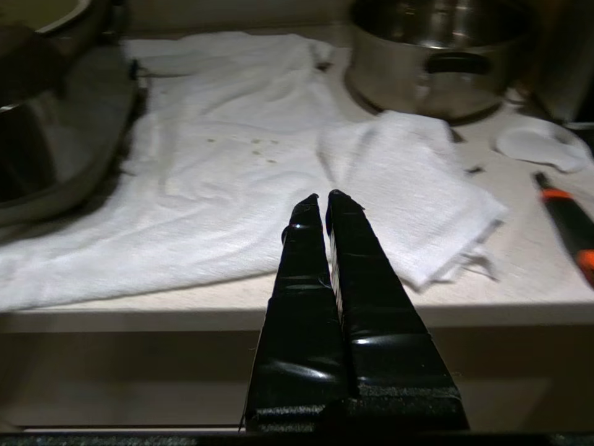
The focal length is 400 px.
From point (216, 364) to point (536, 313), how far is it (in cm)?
35.0

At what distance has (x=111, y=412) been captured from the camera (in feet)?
2.054

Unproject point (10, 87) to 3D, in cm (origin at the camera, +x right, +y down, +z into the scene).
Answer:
(-24.0, -11.3, 33.6)

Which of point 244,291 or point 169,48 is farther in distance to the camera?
point 169,48

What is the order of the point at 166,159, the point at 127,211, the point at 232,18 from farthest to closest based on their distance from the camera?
the point at 232,18
the point at 166,159
the point at 127,211

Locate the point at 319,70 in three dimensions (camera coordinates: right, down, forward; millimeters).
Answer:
(38, -256, 682)

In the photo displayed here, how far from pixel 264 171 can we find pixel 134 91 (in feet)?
0.788

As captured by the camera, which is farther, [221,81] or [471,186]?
[221,81]

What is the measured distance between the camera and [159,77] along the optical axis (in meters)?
0.690

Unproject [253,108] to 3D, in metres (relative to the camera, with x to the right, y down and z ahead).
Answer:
(-0.064, -0.168, 0.599)

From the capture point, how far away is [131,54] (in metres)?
0.735

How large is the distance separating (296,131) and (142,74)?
332mm

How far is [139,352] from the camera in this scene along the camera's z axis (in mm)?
457

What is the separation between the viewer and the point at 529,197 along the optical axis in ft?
1.512

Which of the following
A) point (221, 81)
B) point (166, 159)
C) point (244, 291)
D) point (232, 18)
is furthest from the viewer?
point (232, 18)

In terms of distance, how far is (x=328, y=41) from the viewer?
74.5 cm

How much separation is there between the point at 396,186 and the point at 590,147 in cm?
29.9

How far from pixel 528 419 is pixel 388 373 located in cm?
70.6

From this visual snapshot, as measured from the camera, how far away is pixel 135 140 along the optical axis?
55.3cm

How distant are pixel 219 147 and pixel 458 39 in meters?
0.425

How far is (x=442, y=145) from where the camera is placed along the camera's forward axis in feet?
1.380

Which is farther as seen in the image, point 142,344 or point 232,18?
point 232,18

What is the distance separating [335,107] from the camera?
2.000 feet
